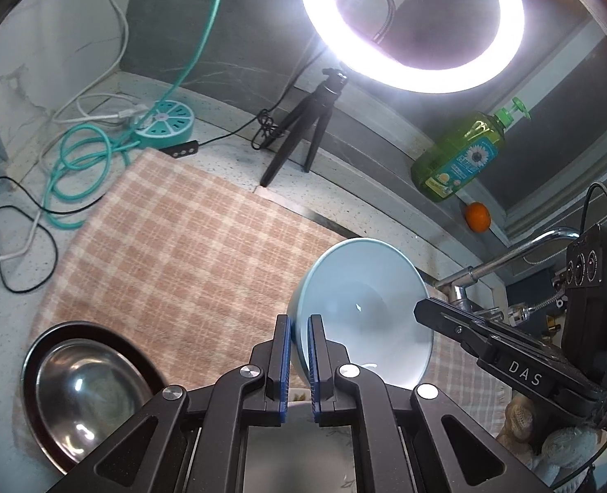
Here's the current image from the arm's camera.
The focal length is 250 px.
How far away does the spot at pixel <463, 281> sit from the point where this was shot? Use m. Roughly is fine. The camera is 0.41m from the spot at pixel <463, 281>.
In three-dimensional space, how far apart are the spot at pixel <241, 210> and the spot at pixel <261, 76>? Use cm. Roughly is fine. ~23cm
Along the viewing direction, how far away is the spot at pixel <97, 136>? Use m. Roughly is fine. 0.29m.
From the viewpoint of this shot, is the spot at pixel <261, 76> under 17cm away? No
